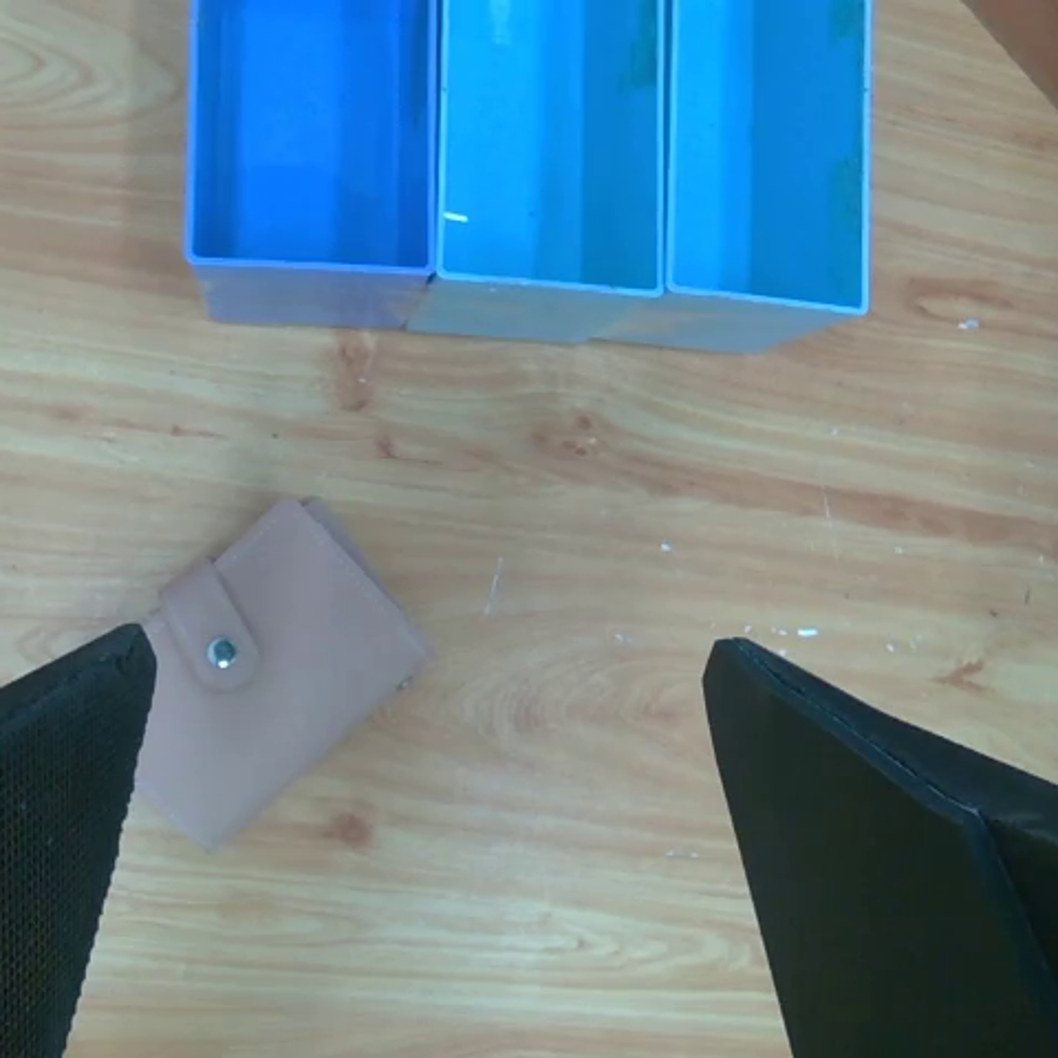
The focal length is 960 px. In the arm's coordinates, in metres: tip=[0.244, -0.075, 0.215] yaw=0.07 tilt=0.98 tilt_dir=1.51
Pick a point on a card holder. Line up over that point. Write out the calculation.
Card holder: pixel (289, 649)
Going straight down, the gripper lands at: (334, 640)
Offset right in the image: about -0.015 m
Offset up in the image: about -0.003 m
Image right, in the arm's axes = (cos(yaw), sin(yaw)) = (cos(0.07), sin(0.07)) = (0.998, 0.070)
Image up, in the arm's axes = (-sin(yaw), cos(yaw)) = (-0.070, 0.998)
Move = offset right * image right + offset up * image up = -0.015 * (0.998, 0.070) + (-0.003) * (-0.070, 0.998) = (-0.015, -0.004) m
New position = tip + move = (0.244, -0.075) + (-0.015, -0.004) = (0.229, -0.079) m
Length of the move = sqrt((-0.015)^2 + (-0.004)^2) = 0.016 m
Lined up already (within 0.02 m)? 0.016 < 0.02, so yes
